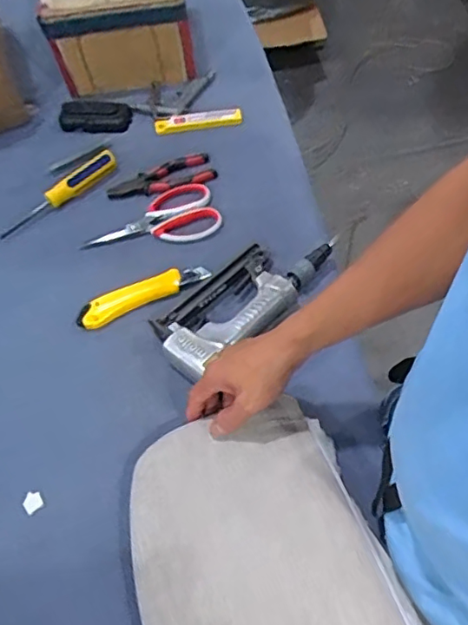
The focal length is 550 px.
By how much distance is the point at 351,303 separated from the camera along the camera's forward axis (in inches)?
18.84

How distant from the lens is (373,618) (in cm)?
43.4

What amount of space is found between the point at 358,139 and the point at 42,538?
179.4 centimetres

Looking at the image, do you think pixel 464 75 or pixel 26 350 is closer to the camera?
pixel 26 350

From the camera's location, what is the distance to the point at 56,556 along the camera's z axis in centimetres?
55.6

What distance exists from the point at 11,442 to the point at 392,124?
1.82m

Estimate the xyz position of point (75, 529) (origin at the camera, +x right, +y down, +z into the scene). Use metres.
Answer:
(-0.163, 0.226, 0.573)

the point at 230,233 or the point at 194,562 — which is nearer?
the point at 194,562

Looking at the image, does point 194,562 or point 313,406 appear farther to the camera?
point 313,406

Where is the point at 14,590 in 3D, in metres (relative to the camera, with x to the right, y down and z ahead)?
(-0.212, 0.271, 0.534)

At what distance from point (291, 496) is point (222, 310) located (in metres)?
0.28

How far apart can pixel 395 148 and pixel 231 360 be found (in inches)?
65.61

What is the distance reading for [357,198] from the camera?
1.87 m

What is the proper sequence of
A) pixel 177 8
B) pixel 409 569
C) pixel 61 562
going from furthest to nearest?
pixel 177 8 → pixel 61 562 → pixel 409 569

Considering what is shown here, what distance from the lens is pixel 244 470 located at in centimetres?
53.2

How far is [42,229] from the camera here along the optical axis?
2.663ft

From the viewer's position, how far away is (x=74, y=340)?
70.8cm

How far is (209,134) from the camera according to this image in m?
0.90

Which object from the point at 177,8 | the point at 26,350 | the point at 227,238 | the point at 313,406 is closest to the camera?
the point at 313,406

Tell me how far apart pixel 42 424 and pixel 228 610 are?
319 mm

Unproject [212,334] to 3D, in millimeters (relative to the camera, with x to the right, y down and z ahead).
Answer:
(-24, 28, 655)

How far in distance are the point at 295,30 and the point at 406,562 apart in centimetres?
209.7

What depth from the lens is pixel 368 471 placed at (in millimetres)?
560
